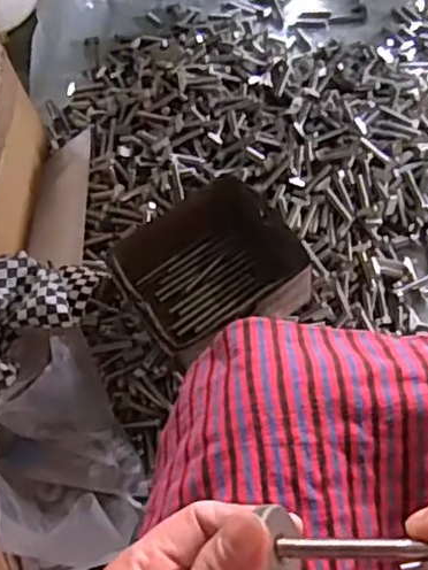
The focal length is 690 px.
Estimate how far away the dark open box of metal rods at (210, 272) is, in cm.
66.3
